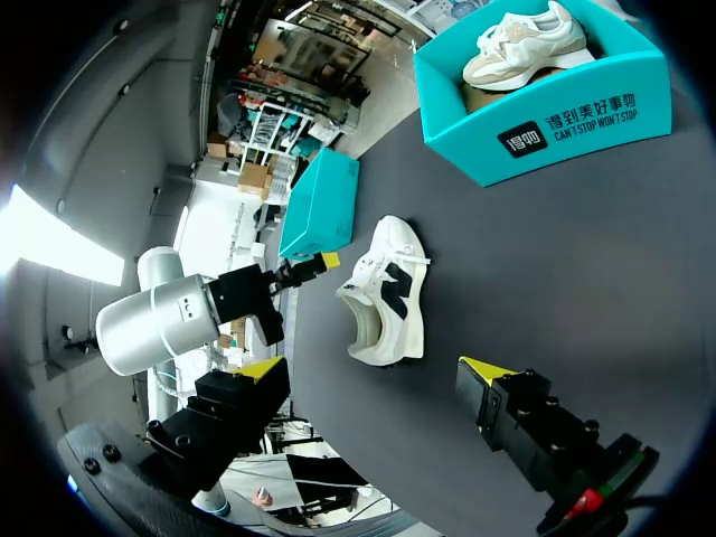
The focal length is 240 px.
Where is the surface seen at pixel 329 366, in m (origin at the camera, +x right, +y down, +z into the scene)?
(-0.138, 0.284, 0.690)

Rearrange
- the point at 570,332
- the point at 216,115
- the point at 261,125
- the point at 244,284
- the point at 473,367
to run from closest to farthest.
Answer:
1. the point at 473,367
2. the point at 570,332
3. the point at 244,284
4. the point at 261,125
5. the point at 216,115

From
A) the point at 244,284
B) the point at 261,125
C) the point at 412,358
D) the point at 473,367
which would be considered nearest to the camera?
the point at 473,367

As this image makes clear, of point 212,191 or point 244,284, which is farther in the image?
point 212,191

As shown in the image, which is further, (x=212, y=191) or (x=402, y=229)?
(x=212, y=191)

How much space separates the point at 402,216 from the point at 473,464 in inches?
19.78

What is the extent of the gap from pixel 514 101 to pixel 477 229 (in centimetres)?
21.3

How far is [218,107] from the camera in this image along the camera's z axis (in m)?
2.088

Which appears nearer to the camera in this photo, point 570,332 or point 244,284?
point 570,332

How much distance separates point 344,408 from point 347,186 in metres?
0.664

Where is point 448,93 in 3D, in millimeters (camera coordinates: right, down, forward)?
(143, -350, 334)

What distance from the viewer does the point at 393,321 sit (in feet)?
1.231

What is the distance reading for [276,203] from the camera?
9.202ft

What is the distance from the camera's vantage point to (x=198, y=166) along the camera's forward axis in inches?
143.67

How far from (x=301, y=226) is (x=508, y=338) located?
2.974ft

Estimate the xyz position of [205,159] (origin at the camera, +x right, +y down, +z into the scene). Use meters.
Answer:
(-3.717, -2.570, 3.732)

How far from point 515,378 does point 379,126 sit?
2.864 m

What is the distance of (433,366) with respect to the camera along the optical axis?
0.370m

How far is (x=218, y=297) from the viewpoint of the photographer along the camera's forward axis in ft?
0.829

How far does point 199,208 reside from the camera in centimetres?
375.6

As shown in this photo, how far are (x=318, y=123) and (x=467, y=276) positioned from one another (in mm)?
3445

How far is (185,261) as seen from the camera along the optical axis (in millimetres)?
3563

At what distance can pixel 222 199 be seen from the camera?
3.999 metres
